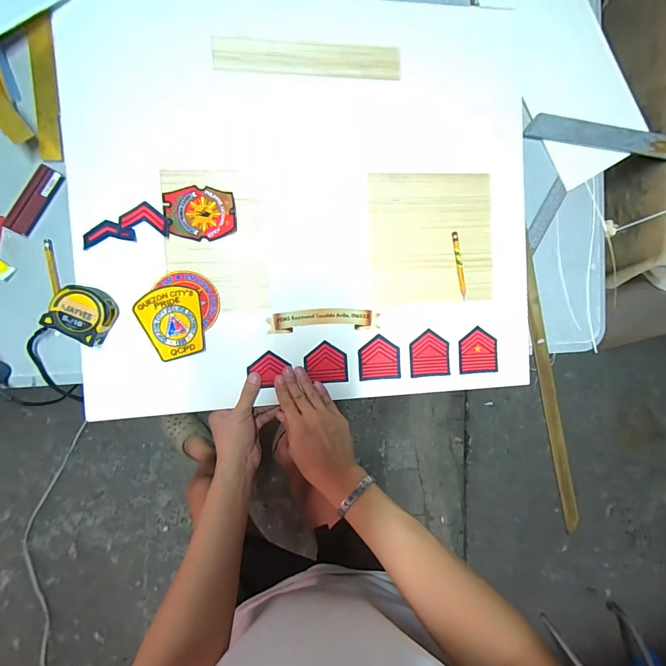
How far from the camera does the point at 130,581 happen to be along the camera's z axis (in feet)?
3.90

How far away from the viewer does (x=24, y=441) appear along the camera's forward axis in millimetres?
1086

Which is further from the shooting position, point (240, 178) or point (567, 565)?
point (567, 565)

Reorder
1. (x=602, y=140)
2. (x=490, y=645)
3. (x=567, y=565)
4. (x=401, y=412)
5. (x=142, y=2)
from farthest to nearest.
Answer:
1. (x=567, y=565)
2. (x=401, y=412)
3. (x=602, y=140)
4. (x=142, y=2)
5. (x=490, y=645)

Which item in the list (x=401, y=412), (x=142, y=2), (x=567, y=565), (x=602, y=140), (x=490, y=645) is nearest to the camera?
(x=490, y=645)

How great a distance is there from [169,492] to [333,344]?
979mm

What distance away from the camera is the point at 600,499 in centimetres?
147.9

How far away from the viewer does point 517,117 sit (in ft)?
1.89

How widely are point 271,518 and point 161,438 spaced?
0.46m

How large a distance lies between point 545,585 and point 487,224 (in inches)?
62.14

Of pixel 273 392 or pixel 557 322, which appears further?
pixel 557 322

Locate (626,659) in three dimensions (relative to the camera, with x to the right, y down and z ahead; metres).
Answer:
(1.181, 1.316, 1.472)

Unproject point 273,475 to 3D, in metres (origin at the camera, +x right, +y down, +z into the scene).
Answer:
(-0.207, 0.492, 1.260)

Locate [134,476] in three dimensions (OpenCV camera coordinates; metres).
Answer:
(-0.637, 0.460, 1.172)

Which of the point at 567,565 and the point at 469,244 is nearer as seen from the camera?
the point at 469,244

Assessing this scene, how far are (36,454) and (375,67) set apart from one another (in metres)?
1.35

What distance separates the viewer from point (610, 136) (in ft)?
1.99

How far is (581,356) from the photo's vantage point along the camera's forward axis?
4.518 feet

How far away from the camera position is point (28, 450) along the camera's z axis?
3.636 ft

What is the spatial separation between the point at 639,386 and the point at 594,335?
115.8 cm

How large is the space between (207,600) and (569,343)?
2.049 feet

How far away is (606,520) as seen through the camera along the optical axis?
149.1cm

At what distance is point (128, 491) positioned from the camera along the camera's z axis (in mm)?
1178
